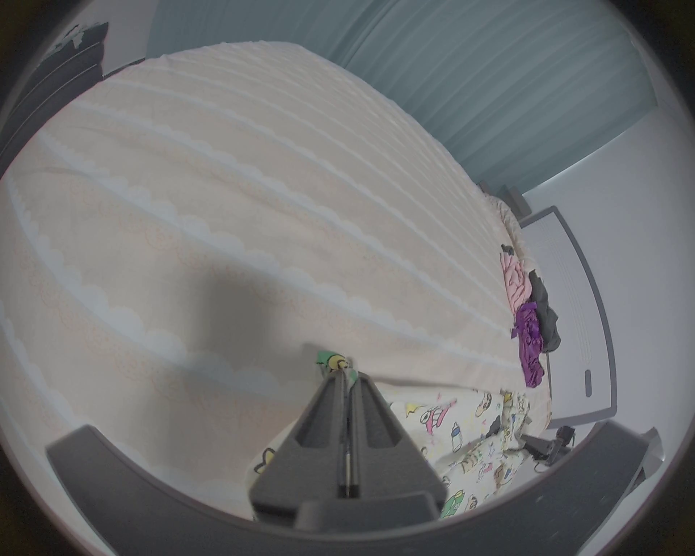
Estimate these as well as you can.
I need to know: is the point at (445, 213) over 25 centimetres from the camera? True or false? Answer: true
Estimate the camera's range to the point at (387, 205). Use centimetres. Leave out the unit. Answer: 24.8
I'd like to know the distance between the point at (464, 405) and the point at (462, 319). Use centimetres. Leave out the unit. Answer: 12.6
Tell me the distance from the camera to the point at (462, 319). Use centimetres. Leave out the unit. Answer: 25.6
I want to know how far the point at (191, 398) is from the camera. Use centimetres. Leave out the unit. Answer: 7.5
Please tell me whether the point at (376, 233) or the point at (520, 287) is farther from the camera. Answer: point at (520, 287)
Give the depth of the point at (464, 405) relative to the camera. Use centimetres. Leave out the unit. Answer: 17.3
